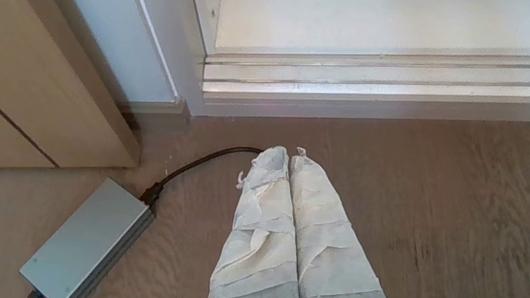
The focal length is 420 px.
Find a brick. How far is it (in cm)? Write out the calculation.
Position in the image: (87, 242)
Edge pixels: (42, 295), (131, 194)
Apparent size = sqrt((131 - 42)^2 + (295 - 194)^2) = 135 px
Physical size ≈ 21.4 cm
Depth = focal length * physical size / apparent size = 420 * 21.4 / 135 = 66.6 cm
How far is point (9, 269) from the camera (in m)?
0.753
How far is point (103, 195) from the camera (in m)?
0.744
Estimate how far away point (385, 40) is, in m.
0.831
